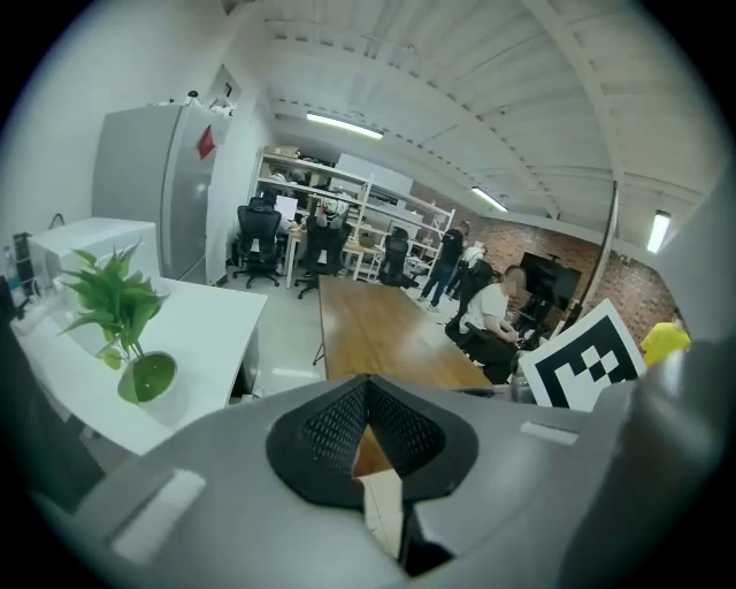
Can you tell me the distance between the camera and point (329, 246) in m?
1.873

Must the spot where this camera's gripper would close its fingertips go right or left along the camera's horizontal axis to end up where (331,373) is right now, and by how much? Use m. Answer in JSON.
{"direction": "left", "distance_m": 0.100}

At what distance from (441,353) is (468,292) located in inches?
40.93

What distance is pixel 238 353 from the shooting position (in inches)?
13.49

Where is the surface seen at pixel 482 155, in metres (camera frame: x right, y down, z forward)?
(1.954, -2.319, 2.188)

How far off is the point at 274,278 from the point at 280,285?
12.0cm

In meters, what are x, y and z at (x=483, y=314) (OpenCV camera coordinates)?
(0.980, 0.195, 1.306)

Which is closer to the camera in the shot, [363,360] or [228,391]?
[228,391]

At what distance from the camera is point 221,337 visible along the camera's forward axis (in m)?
0.356

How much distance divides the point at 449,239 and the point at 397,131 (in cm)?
213.9

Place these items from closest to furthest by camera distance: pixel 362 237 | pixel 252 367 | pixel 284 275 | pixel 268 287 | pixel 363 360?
1. pixel 363 360
2. pixel 252 367
3. pixel 268 287
4. pixel 284 275
5. pixel 362 237

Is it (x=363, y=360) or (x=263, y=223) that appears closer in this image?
(x=363, y=360)

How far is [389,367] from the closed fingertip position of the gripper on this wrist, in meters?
0.431

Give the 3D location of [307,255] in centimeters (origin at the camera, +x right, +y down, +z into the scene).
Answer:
(-69.2, -41.2, 192.2)

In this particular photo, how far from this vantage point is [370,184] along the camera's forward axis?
105.56 inches

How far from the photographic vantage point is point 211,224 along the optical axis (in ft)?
4.237

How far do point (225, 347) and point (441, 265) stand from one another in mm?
3075

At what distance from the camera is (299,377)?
1.110 metres

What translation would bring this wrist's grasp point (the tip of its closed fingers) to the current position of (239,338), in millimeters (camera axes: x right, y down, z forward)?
(-336, 68, 270)

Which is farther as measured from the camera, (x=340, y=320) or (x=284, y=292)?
(x=284, y=292)

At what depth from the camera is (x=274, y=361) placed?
1.152 metres

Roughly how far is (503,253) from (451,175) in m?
2.200

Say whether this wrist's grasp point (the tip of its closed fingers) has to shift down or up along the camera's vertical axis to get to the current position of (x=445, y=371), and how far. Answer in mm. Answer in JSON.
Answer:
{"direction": "down", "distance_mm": 226}

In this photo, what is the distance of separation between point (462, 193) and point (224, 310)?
5.105 metres

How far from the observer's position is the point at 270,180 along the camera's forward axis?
2262 mm

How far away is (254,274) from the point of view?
211.8cm

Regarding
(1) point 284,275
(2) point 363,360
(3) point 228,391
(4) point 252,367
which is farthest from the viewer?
(1) point 284,275
